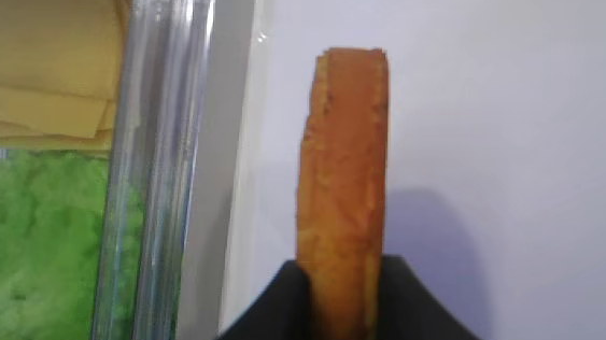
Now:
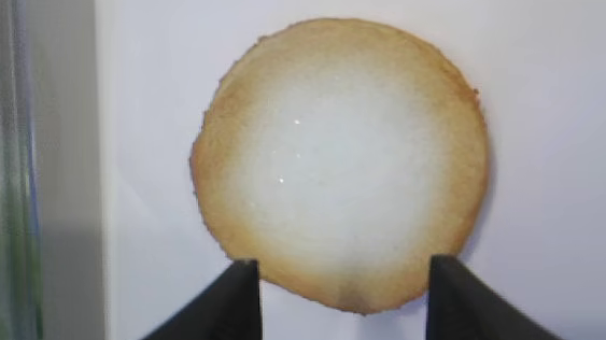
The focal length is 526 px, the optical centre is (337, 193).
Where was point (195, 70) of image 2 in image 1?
hidden
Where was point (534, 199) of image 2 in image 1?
[596, 223]
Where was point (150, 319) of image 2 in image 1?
hidden
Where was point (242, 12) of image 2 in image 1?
hidden
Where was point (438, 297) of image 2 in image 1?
on the gripper
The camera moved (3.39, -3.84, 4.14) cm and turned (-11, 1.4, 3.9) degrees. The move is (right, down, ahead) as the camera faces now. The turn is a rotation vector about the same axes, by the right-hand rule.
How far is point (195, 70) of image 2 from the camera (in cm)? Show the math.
Match in image 1: hidden, so can't triangulate
Depth ≈ 19.0 cm
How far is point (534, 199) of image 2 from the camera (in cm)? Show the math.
Match in image 1: (596, 223)
Lens distortion: small
Without the rotation = (596, 223) rotated by (11, -1.4, -3.9) degrees = (581, 105)
Disparity in y = 105 − 199 = -94 px
Pixels from centre = 105 − 193 = -88 px
Depth = (focal length × move down − pixels from centre × move ahead) / disparity = (526 × (-3.84) − (-88) × 4.14) / (-94) = (-2019.84 − (-364.32)) / (-94) = -1655.52 / (-94) = 17.6 cm
